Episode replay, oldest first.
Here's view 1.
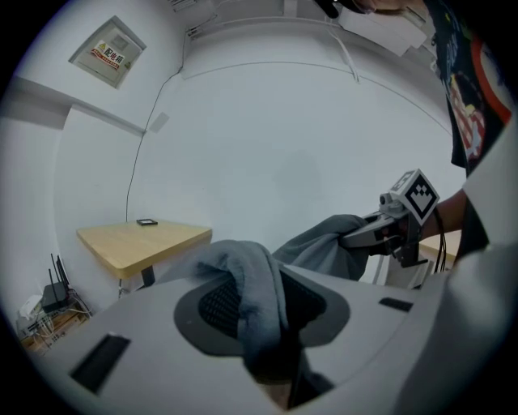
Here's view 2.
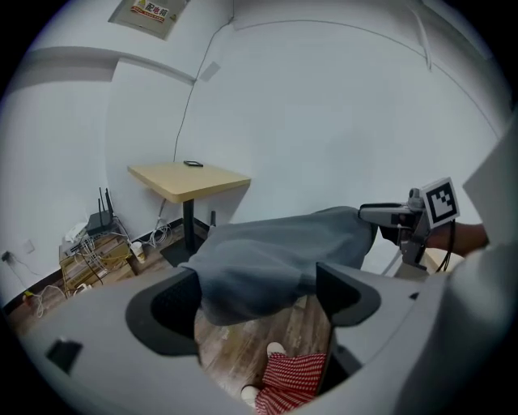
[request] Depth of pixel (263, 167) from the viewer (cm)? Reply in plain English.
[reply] It's roughly 82.6 centimetres from the lens.
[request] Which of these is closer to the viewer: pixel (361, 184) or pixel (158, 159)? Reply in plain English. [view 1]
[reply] The closer one is pixel (361, 184).
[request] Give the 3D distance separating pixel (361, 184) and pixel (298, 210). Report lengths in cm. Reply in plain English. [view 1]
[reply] About 48.2 centimetres apart.
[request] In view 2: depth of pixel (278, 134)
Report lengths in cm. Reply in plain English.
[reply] It's roughly 72.2 centimetres from the lens.
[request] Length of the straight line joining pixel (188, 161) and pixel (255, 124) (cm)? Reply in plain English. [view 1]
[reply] They're about 54.3 centimetres apart.
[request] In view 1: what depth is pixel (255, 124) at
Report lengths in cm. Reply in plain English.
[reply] Depth: 72.5 centimetres.
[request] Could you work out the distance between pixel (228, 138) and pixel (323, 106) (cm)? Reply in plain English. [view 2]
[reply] I'd say 69.2 centimetres.
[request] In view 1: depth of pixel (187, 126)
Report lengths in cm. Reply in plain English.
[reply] Pixel (187, 126) sits about 77.6 centimetres away.
